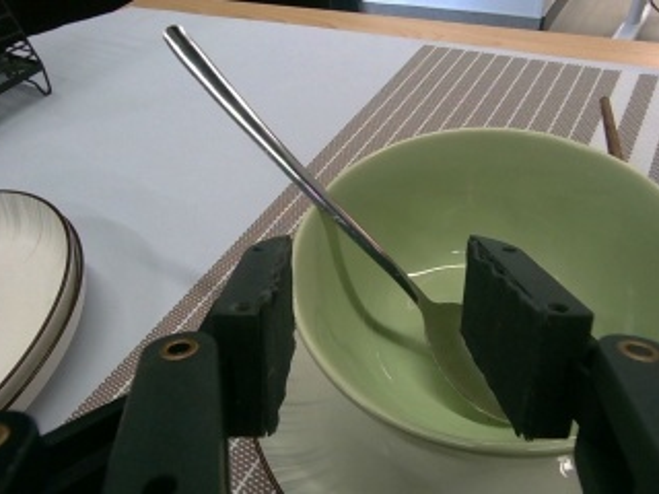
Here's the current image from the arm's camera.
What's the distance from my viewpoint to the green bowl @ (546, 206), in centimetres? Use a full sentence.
The camera sees the green bowl @ (546, 206) at a depth of 17.2 centimetres.

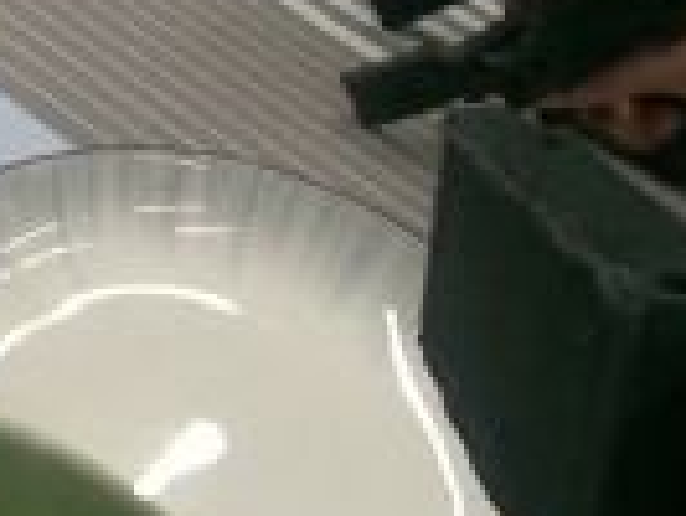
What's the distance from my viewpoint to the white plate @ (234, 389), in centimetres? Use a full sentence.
The camera sees the white plate @ (234, 389) at a depth of 30.9 centimetres.

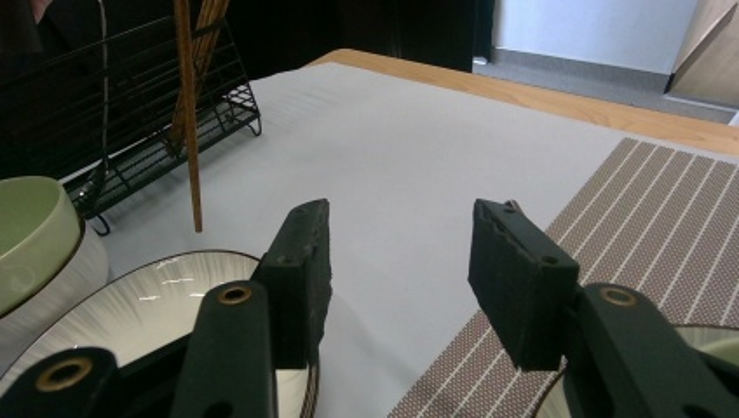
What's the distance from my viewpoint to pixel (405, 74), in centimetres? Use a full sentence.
The camera sees pixel (405, 74) at a depth of 53.5 centimetres.

